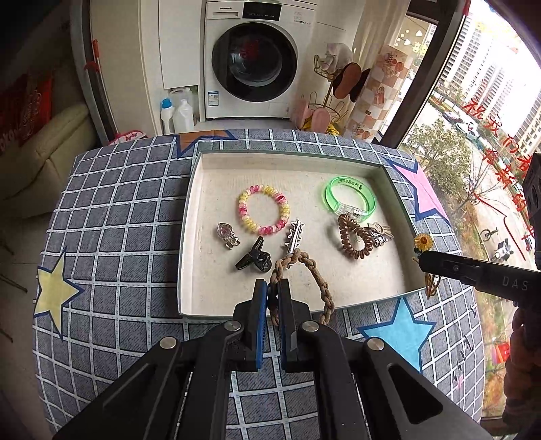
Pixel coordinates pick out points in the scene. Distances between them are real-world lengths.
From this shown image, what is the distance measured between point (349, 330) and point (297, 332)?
16.7 centimetres

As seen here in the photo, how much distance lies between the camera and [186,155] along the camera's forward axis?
297 millimetres

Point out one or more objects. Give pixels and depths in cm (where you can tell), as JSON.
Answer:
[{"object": "grey checked cloth", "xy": [118, 220], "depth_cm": 22.8}, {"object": "small heart charm", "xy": [225, 232], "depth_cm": 23.3}, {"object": "washing machine", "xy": [254, 58], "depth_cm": 82.4}, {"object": "silver star clip", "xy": [294, 234], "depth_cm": 24.3}, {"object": "green bangle", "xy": [350, 196]}, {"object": "brown spiral tie", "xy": [355, 237]}]

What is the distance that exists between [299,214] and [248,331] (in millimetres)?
205

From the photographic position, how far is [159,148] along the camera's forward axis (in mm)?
298

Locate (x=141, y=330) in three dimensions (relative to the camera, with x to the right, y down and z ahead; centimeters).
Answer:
(-13.9, 10.5, 17.0)

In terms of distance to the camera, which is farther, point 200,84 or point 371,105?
point 200,84

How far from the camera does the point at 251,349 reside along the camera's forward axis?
6.7 cm

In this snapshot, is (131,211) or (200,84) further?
(200,84)

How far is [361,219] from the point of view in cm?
26.7

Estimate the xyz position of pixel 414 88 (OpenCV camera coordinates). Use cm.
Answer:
(74.2, -74.9, 71.3)

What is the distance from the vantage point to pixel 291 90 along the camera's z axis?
1.11 m

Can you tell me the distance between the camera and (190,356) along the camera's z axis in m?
0.06

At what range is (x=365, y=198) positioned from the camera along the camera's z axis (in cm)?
29.6

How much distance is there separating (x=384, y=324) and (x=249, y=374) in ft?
0.54

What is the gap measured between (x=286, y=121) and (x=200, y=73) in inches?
27.11

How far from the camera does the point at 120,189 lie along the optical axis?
0.832 ft

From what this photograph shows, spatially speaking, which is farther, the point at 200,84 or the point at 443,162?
the point at 200,84
